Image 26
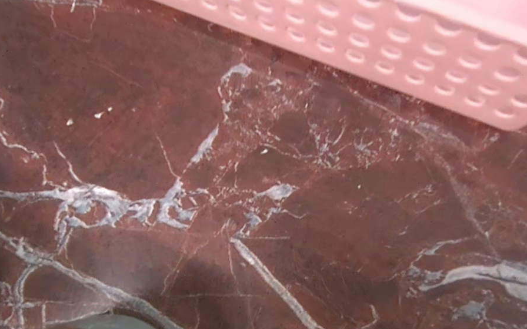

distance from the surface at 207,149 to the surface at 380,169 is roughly 9.1 cm
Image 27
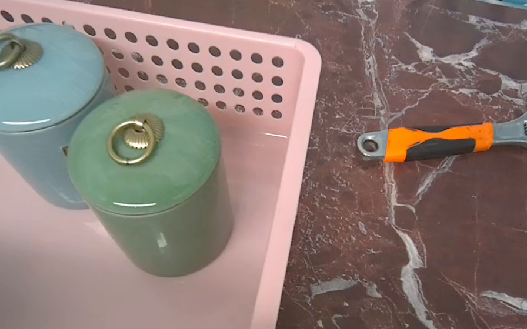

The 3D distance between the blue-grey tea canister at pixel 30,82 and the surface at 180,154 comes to 9.5 cm.
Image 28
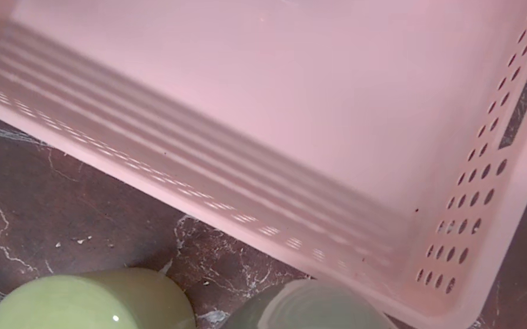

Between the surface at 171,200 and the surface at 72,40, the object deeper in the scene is the surface at 72,40.
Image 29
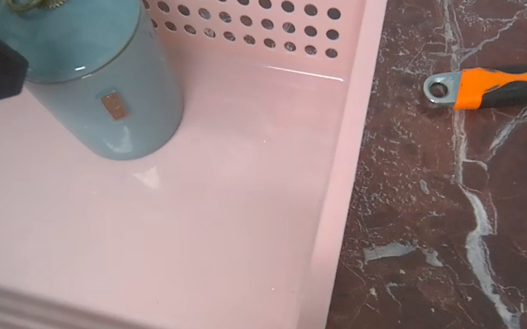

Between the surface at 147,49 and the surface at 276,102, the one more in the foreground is the surface at 147,49.
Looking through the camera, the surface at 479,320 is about 21.8 cm away.
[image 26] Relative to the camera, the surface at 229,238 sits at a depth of 20.3 cm.
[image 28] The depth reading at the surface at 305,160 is 26.5 cm.
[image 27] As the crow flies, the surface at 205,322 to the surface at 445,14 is 38.2 cm.
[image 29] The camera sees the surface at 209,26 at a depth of 30.0 cm.
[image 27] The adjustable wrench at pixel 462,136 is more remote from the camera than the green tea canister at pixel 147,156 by 11.3 cm.
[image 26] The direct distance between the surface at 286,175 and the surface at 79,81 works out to 12.0 cm.
